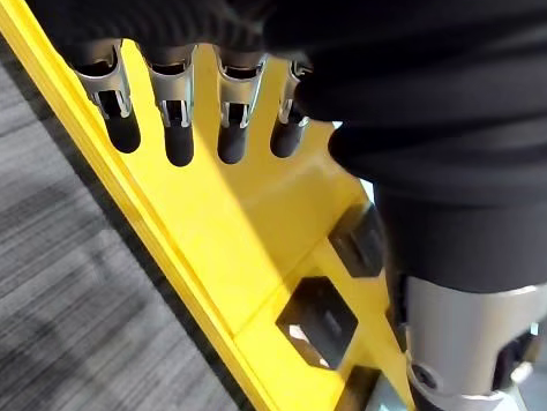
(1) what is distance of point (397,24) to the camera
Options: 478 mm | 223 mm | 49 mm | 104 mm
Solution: 49 mm
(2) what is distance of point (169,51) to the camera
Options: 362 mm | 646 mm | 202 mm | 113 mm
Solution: 113 mm
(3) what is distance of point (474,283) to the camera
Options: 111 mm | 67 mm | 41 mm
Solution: 67 mm
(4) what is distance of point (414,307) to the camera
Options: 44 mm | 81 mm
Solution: 81 mm
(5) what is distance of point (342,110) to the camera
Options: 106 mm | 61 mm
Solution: 61 mm
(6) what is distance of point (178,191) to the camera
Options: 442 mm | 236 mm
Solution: 442 mm
